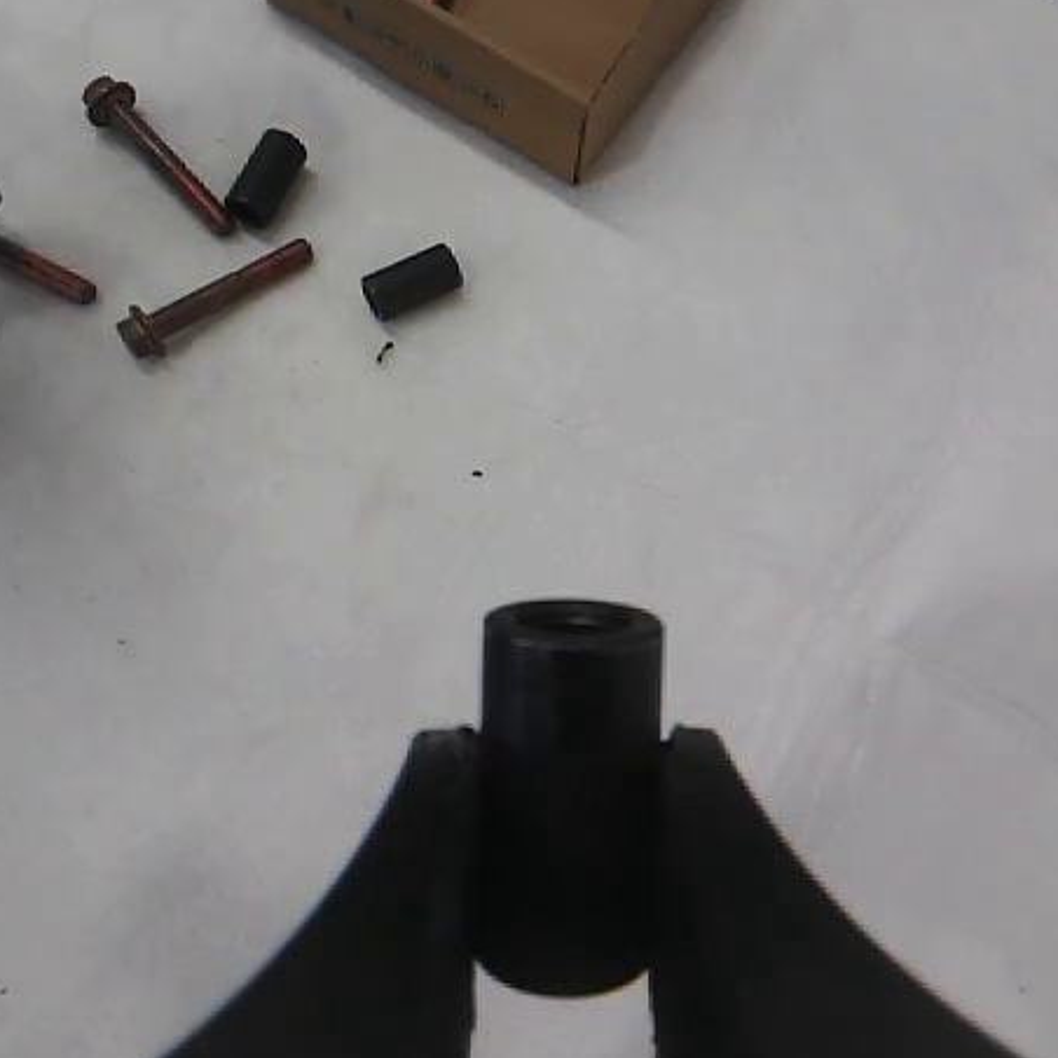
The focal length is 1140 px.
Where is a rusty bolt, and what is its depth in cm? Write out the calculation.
Pixel: (143, 333)
Edge pixels: (124, 341), (308, 265)
Span in the image = sqrt((308 - 124)^2 + (341 - 265)^2) = 199 px
Physical span ≈ 6.9 cm
Depth = focal length * physical span / span in the image = 1140 * 6.9 / 199 = 39.5 cm
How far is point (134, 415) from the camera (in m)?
0.397
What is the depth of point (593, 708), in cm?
10.4
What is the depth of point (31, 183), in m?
0.418
